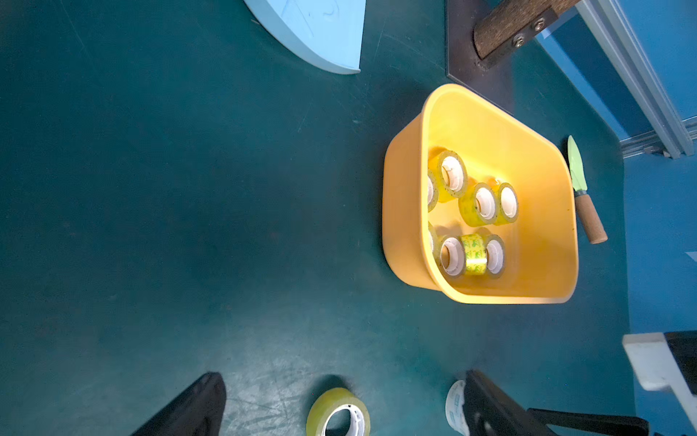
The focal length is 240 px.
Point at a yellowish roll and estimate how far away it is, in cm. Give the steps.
Pixel: (473, 241)
Endpoints: (472, 234), (476, 274)
Span in pixels = sqrt((476 - 472)^2 + (274 - 234)^2) = 40 px
True span: about 3.7 cm
Depth = focal length * true span / span in pixels = 240 * 3.7 / 40 = 22.2 cm
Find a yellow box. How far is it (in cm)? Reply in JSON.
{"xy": [458, 123], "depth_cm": 23.1}
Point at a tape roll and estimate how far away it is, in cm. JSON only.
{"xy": [446, 164], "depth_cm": 25.5}
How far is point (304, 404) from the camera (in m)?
0.18
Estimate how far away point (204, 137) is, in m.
0.16
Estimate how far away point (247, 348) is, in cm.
16.2
